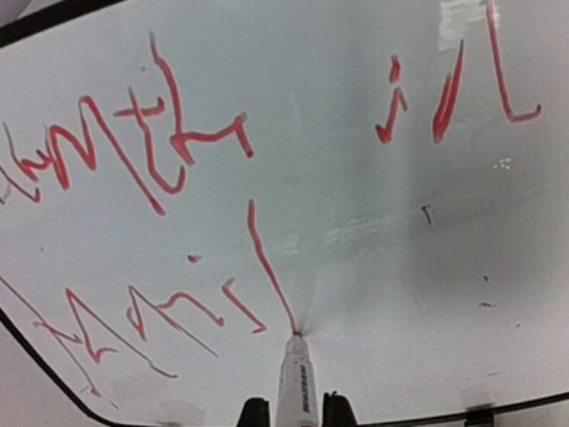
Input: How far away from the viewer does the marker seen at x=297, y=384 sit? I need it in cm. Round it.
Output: 12
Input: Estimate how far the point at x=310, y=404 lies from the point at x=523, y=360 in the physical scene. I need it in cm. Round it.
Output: 12
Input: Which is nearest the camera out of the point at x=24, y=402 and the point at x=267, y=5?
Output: point at x=267, y=5
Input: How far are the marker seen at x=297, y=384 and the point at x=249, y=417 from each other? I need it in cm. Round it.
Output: 4
